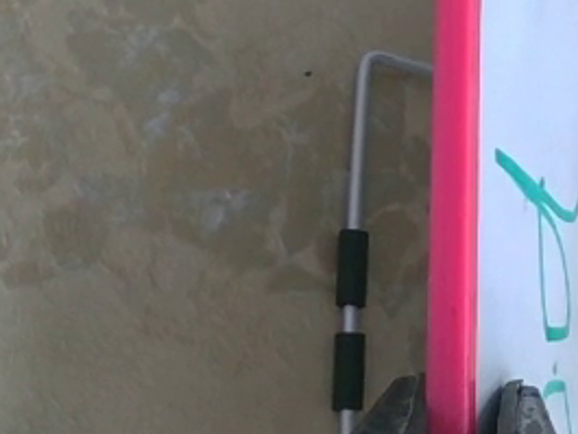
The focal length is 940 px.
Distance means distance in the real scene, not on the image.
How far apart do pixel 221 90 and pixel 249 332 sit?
0.264 ft

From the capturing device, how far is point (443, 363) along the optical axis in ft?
0.418

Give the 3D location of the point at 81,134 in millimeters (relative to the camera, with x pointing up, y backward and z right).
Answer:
(24, -303, -59)

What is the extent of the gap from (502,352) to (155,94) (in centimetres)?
19.7

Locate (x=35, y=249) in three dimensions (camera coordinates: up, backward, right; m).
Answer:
(-0.010, -0.290, -0.069)

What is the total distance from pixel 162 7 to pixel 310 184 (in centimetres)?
7.4

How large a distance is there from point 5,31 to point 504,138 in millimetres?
190

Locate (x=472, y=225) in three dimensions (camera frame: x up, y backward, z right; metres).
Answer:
(-0.001, -0.134, 0.027)

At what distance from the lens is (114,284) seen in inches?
11.65

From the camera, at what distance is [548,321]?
0.561 feet

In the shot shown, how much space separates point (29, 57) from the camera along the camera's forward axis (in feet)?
0.989

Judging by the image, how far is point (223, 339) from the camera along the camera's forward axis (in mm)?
306

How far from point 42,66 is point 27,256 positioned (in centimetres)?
5.7

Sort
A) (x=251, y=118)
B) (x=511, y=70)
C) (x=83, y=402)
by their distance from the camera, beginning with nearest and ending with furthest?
(x=511, y=70) → (x=83, y=402) → (x=251, y=118)

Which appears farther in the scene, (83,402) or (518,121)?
(83,402)

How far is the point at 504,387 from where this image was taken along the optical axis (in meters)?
0.136

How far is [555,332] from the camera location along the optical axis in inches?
6.90

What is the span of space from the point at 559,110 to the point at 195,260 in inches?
5.76

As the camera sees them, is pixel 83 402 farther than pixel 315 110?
No

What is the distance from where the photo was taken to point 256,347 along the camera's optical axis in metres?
0.310

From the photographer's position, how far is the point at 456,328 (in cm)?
12.8

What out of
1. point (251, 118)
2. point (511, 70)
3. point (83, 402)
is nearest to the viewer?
point (511, 70)

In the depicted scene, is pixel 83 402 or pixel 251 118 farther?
pixel 251 118
